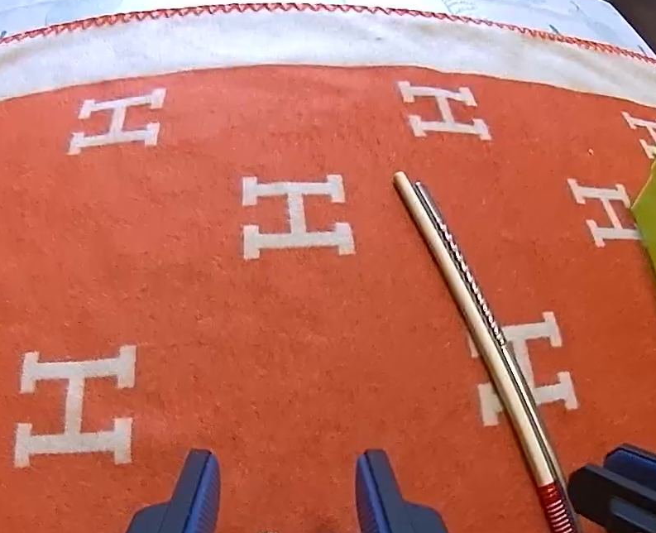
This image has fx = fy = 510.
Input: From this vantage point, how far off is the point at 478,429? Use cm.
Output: 17.5 cm
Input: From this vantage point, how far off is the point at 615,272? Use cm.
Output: 22.6 cm
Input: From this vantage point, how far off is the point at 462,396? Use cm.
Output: 18.2 cm
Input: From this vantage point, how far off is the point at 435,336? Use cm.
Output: 19.3 cm
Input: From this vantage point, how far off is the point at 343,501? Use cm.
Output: 15.6 cm
